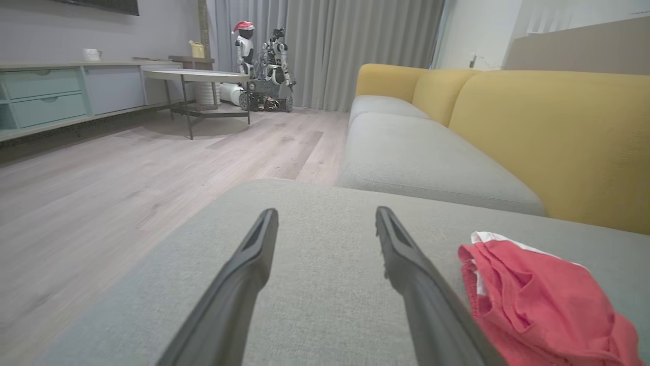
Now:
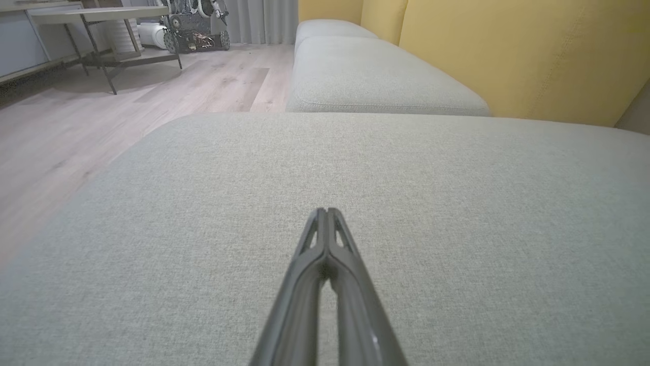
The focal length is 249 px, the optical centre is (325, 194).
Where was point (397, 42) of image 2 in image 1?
[447, 124]
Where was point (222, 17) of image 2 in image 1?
[290, 85]
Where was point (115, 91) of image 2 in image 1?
[191, 137]
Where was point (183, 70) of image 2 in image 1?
[250, 125]
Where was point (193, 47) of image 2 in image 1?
[261, 106]
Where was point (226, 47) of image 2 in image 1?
[289, 109]
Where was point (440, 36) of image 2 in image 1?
[491, 125]
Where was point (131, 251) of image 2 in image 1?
hidden
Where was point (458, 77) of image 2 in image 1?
[509, 166]
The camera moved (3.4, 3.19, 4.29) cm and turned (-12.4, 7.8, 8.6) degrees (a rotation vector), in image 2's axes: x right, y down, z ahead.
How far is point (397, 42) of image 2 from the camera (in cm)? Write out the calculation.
In image 1: (447, 124)
Lens distortion: small
Without the rotation = (447, 124) rotated by (12.4, -7.8, -8.6) degrees = (401, 51)
Disparity in y = 51 - 42 = 9 px, too small to triangulate
Depth by eye ≈ 150.1 cm
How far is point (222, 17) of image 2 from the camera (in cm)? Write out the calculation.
In image 1: (290, 85)
Lens distortion: small
Without the rotation = (290, 85) rotated by (12.4, -7.8, -8.6) degrees = (224, 18)
Disparity in x = 224 - 222 = 2 px, too small to triangulate
Depth by eye ≈ 275.6 cm
